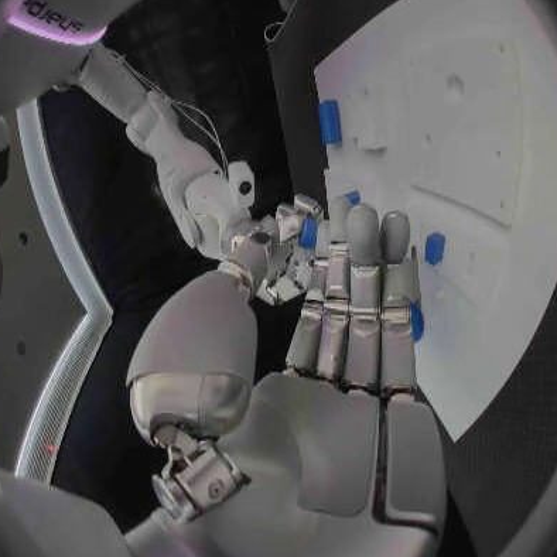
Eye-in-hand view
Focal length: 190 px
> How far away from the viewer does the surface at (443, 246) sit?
approximately 14.6 cm
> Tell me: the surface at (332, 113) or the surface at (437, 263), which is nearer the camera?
the surface at (437, 263)
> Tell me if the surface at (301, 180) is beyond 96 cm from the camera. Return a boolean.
false
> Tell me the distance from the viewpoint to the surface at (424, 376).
approximately 21.7 cm
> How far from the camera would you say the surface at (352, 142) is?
approximately 25.6 cm
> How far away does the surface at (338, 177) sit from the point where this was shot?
approximately 33.0 cm
